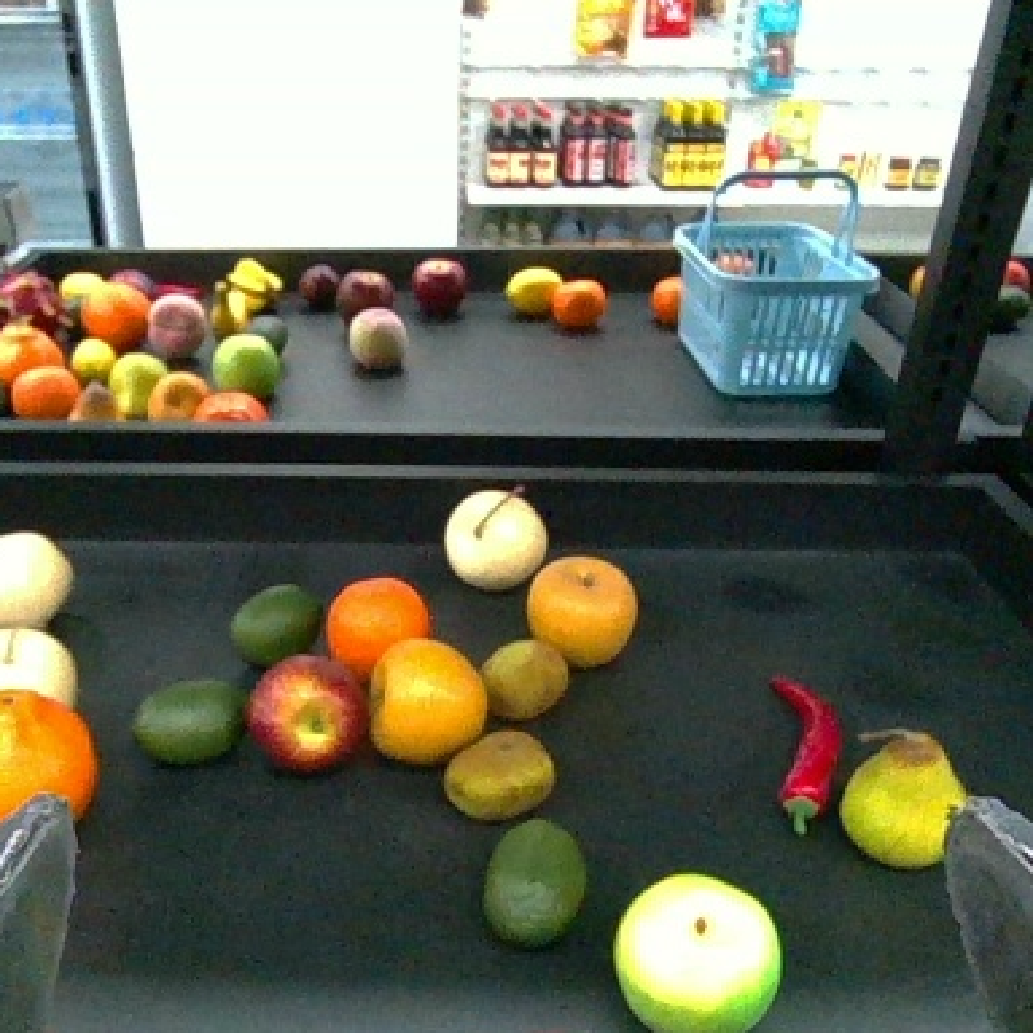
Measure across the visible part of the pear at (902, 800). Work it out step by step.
Physical size: about 8.0 cm
Edge pixels: (881, 861), (925, 736)
Size in pixels = sqrt((925 - 881)^2 + (861 - 736)^2) = 133 px
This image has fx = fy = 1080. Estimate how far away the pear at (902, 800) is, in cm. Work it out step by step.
Distance = focal length * physical size / size in pixels = 1080 * 8.0 / 133 = 65.0 cm
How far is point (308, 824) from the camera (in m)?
0.68
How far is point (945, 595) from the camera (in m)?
0.91
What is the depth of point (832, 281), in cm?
125.3
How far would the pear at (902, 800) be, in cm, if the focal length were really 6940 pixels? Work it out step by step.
Distance = focal length * physical size / size in pixels = 6940 * 8.0 / 133 = 417.4 cm
